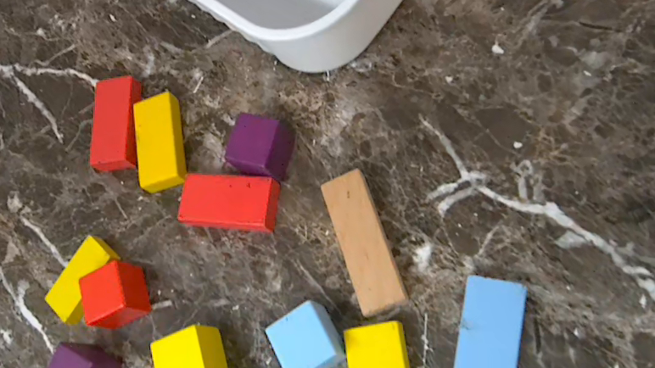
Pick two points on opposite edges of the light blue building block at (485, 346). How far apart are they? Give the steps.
Real size ≈ 2.8 cm
Opposite edges: (458, 342), (518, 351)
Size in pixels = √((518 − 458)² + (351 − 342)²) = 61 px
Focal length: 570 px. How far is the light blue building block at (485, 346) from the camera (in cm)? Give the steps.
Depth = focal length × real size ÷ size in pixels = 570 × 2.8 ÷ 61 = 26.2 cm
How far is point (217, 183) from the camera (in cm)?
35.6
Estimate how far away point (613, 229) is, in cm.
28.9
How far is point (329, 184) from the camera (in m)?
0.331
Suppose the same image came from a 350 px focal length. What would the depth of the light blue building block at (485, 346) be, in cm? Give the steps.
Depth = focal length × real size ÷ size in pixels = 350 × 2.8 ÷ 61 = 16.1 cm
